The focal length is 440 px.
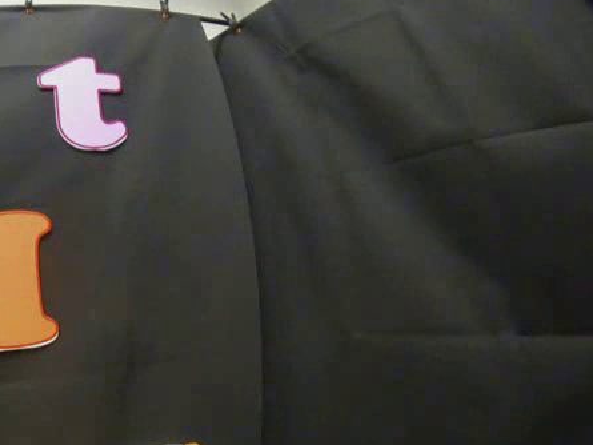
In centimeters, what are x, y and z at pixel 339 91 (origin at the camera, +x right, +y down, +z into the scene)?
(12.4, -32.7, 93.1)

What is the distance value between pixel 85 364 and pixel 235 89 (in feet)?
2.898

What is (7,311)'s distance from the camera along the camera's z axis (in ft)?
2.168

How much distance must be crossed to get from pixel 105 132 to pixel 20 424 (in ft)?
2.448

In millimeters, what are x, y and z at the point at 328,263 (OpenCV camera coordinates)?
(68, 92, 914)

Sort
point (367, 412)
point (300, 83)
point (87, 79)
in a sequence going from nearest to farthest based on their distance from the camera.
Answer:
point (367, 412), point (87, 79), point (300, 83)

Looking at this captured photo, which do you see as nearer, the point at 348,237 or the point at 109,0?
the point at 348,237

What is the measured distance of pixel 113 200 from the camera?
2.806 ft

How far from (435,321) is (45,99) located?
937mm

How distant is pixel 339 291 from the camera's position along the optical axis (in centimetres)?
88.8

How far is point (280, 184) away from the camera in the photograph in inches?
40.12

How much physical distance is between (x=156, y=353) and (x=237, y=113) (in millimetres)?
725

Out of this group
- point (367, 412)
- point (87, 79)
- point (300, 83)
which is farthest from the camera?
point (300, 83)

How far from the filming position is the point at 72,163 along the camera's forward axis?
2.684ft

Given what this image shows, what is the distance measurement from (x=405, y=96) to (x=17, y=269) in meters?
0.875

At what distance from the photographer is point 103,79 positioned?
0.908 metres

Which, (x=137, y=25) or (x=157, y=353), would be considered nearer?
(x=157, y=353)

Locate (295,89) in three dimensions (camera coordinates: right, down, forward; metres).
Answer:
(0.028, -0.358, 1.012)

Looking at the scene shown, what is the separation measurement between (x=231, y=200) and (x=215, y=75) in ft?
1.308

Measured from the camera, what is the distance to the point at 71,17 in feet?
2.991

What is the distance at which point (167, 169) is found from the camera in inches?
37.32

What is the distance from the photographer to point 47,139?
0.796 metres

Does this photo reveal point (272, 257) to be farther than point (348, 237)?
Yes
